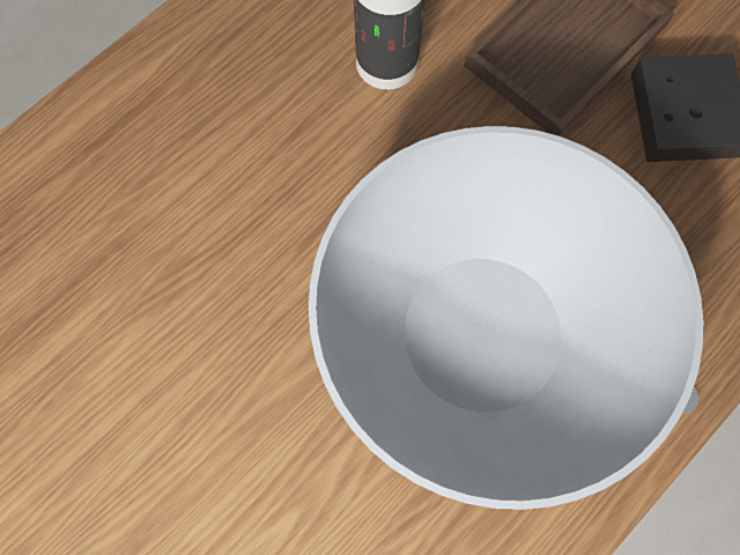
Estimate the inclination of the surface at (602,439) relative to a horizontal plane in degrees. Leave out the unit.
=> 58
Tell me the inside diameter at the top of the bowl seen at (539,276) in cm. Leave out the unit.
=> 24.4
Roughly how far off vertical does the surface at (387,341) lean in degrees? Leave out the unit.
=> 50
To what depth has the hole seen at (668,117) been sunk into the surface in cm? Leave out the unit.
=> 0.4
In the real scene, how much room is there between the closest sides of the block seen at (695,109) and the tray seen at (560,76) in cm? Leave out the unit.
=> 0.6
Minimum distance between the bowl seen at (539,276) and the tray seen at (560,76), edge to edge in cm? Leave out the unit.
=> 7.6
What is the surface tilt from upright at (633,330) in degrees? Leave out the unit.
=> 37
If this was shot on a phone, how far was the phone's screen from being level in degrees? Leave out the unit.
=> 16
